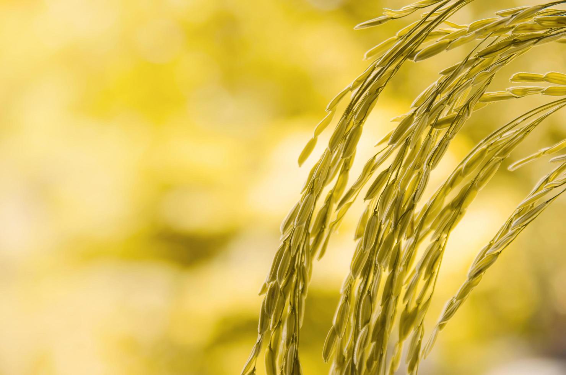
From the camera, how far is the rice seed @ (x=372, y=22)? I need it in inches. 6.9 in.
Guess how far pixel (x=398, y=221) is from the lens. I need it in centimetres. 16.8 cm.
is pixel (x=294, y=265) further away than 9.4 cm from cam Yes.
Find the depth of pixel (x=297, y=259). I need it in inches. 6.7 in.
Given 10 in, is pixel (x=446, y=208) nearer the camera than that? Yes.
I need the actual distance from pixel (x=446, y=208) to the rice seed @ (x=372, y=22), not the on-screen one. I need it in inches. 2.1 in.
